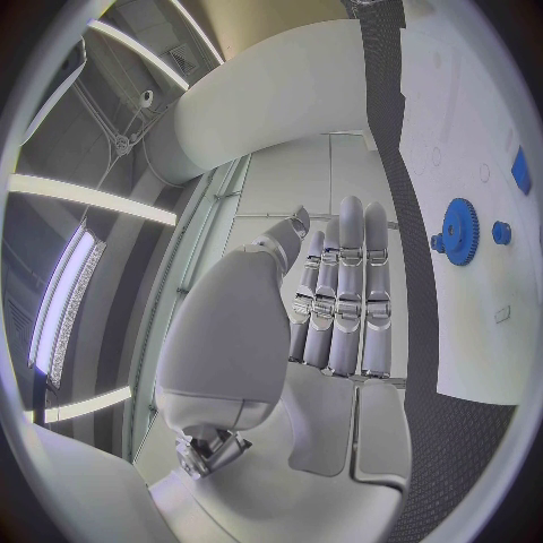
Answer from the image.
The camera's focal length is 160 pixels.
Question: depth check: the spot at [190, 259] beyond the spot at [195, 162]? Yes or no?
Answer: yes

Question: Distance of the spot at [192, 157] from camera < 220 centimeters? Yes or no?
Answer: yes

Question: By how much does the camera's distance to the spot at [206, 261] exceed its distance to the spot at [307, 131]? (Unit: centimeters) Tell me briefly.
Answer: Close to 63 centimeters.

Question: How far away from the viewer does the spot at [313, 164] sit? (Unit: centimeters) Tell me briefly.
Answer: Roughly 124 centimeters from the viewpoint.

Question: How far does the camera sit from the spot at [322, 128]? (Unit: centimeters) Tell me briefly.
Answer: It's about 101 centimeters away.

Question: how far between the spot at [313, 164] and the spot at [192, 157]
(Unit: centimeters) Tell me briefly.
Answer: Straight line: 126 centimeters.

